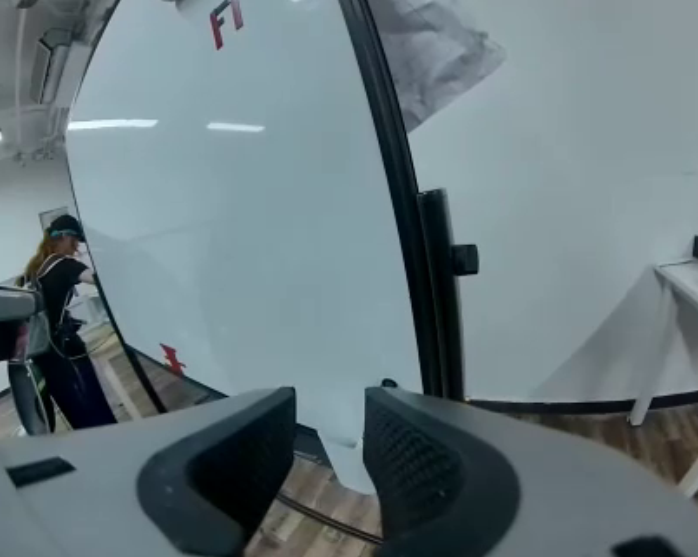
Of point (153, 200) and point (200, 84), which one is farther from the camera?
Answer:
point (153, 200)
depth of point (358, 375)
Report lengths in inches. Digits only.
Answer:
11.6
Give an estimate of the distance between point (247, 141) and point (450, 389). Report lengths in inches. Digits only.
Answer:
12.8
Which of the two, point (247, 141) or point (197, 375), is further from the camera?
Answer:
point (197, 375)
